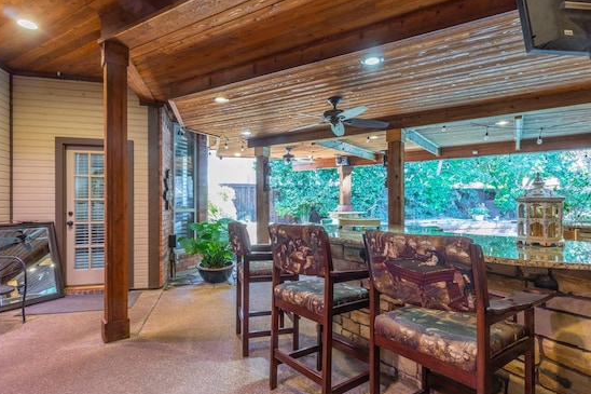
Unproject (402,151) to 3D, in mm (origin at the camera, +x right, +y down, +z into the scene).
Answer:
(1696, -709, 5135)

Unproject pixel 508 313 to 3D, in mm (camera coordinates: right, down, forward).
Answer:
(754, 413, 1127)

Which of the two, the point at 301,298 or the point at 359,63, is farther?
the point at 359,63

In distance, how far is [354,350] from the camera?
80.5 inches

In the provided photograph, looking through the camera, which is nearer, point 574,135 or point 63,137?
point 63,137

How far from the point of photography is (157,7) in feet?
7.91

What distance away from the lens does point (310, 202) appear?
12450mm

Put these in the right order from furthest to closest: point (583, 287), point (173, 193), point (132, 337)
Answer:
point (173, 193) → point (132, 337) → point (583, 287)

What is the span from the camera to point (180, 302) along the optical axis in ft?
12.9

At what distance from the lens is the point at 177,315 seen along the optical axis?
3.44 meters

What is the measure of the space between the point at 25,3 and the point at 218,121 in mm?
2545

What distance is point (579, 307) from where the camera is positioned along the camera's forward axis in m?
1.43

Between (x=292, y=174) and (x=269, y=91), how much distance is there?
357 inches

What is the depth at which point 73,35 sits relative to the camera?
328 centimetres

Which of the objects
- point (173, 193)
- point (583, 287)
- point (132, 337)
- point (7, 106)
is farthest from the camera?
point (173, 193)

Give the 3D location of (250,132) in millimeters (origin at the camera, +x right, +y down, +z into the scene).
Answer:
(-797, -1147, 5832)

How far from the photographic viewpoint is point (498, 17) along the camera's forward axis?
2235 mm

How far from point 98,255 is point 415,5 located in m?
4.60

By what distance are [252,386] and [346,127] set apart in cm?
417

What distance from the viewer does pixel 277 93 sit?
3849 mm

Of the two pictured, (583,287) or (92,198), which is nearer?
(583,287)

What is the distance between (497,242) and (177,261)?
489 cm

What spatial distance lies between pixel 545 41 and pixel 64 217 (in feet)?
16.7
